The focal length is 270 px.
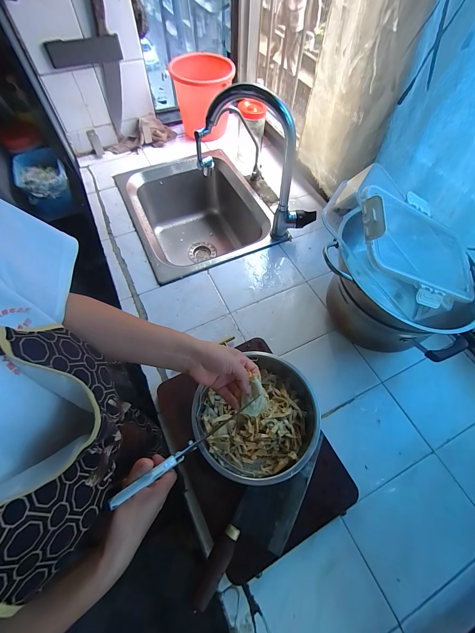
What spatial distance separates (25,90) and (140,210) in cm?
67.0

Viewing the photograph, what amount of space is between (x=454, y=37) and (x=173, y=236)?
86.5 centimetres

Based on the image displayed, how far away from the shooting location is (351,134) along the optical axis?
0.650 meters

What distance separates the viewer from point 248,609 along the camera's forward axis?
0.410 m

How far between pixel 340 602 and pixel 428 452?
29.2 centimetres

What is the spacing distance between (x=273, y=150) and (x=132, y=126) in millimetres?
505

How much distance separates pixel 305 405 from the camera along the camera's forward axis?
0.518 metres

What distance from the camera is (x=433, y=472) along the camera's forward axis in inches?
19.76

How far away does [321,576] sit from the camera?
42.4 centimetres

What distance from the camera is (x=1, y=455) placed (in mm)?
234

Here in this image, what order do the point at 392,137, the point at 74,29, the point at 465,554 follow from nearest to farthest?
the point at 465,554 < the point at 392,137 < the point at 74,29

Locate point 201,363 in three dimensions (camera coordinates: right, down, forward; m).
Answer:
(-0.052, 0.068, 0.387)

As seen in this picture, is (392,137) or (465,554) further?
(392,137)

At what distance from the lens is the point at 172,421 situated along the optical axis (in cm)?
52.8

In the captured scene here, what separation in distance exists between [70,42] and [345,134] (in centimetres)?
77.1

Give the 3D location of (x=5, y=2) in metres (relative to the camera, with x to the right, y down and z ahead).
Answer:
(-0.537, -0.725, 0.624)

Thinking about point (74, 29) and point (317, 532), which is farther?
point (74, 29)

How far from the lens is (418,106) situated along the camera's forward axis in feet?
1.717

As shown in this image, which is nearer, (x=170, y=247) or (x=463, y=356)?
(x=463, y=356)

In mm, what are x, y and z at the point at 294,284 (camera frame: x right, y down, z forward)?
(149, -84, 708)

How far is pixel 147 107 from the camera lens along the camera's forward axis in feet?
3.012

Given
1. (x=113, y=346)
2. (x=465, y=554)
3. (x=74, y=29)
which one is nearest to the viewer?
(x=113, y=346)

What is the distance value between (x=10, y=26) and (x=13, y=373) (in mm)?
943
